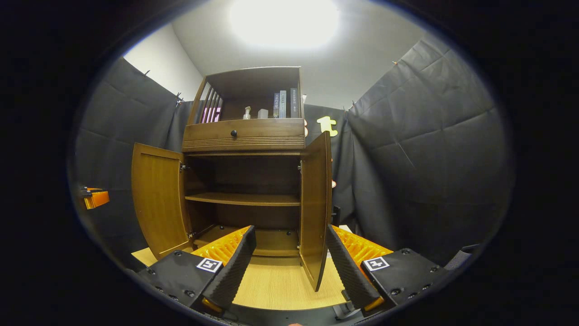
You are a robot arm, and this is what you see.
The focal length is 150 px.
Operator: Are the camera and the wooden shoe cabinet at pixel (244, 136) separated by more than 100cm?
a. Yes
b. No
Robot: b
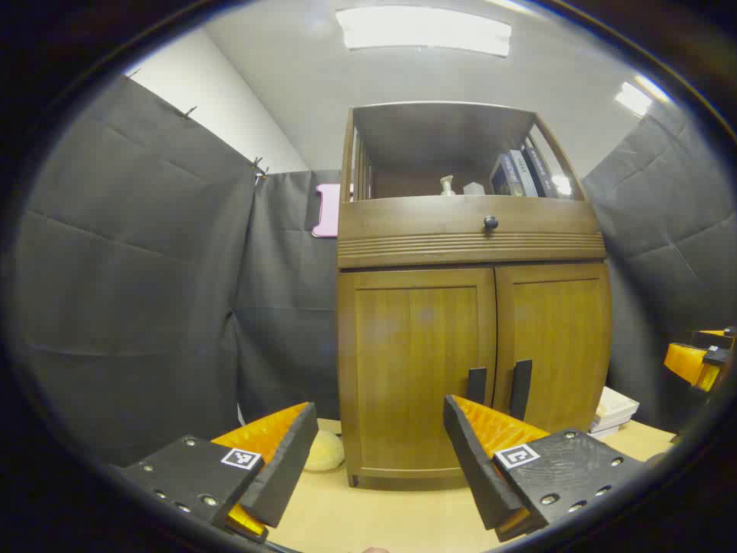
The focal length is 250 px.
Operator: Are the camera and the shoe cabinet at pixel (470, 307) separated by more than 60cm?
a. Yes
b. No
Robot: b
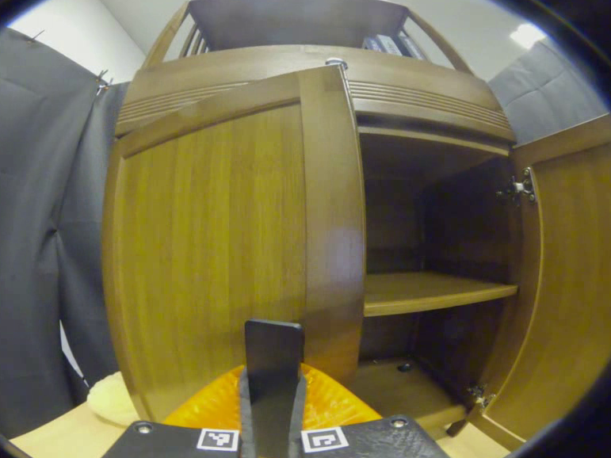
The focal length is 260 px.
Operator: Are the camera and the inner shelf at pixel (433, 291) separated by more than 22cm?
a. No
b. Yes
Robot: b
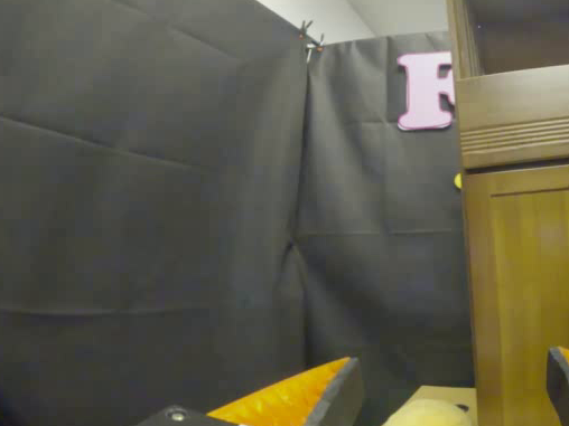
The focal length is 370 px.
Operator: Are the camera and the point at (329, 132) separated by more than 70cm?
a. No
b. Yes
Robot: b
